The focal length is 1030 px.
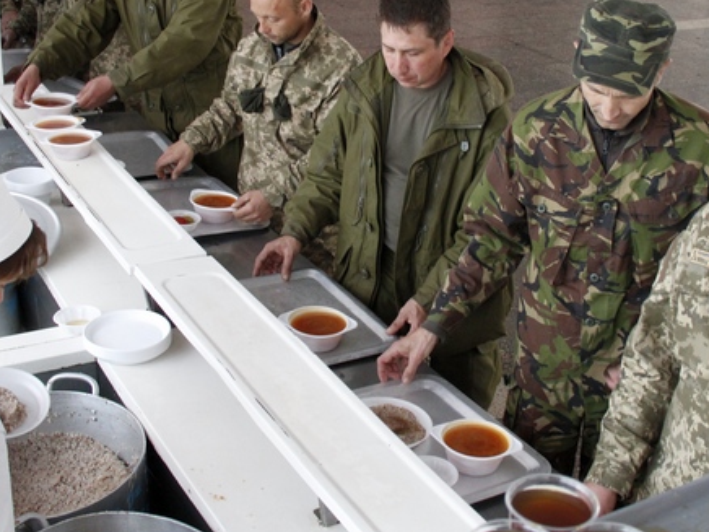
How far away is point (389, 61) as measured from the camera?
3167mm

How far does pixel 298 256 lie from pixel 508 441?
49.2 inches

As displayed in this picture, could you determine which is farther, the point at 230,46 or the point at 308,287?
the point at 230,46

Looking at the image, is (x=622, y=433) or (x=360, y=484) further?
(x=622, y=433)

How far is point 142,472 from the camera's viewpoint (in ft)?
8.32

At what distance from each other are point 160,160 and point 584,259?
6.36 ft

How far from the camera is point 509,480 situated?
2.43 metres

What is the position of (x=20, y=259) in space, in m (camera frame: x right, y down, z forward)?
(-0.66, -0.01, 2.06)

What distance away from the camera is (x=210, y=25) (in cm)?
457

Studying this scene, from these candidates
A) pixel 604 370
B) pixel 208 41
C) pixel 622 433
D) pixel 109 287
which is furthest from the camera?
pixel 208 41

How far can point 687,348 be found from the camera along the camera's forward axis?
2.23m

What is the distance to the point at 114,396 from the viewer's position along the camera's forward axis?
2974mm

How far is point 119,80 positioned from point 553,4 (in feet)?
27.9

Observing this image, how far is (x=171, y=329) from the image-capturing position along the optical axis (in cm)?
303

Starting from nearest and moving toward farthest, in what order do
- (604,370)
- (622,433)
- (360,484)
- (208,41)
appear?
(360,484) < (622,433) < (604,370) < (208,41)

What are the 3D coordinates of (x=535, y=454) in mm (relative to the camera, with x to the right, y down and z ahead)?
(443, 459, 2545)

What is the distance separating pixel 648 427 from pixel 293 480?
834mm

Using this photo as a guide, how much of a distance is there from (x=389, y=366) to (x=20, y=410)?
96 cm

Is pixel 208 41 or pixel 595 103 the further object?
pixel 208 41

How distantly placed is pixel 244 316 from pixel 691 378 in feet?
3.53

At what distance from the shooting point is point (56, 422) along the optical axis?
2.76 m

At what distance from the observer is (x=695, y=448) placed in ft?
7.37

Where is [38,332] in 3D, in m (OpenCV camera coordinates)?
(-0.93, 0.19, 3.09)
